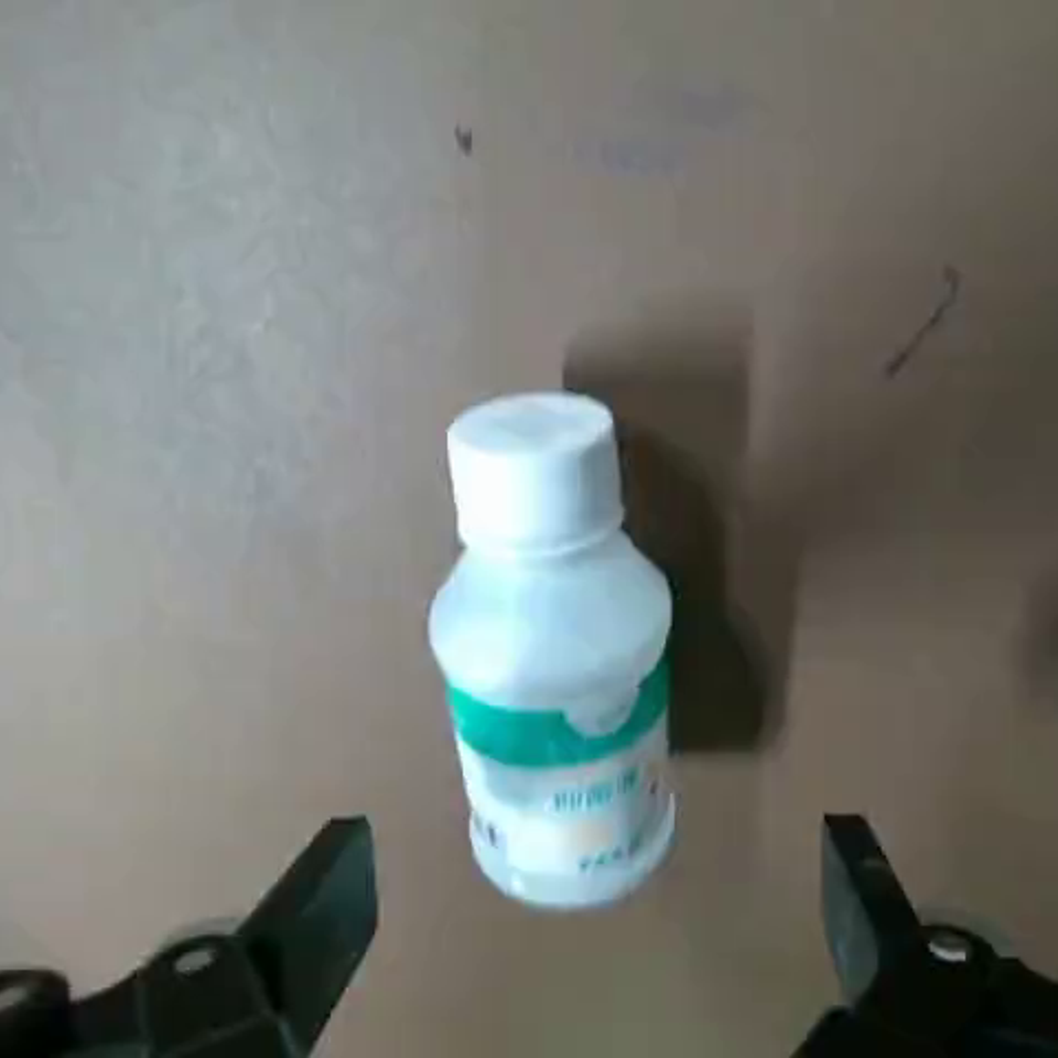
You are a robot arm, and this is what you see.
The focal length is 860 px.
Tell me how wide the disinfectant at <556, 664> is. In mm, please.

43 mm or so.

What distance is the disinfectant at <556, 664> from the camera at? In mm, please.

It's roughly 148 mm from the lens.

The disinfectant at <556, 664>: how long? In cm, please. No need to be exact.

10 cm end to end.

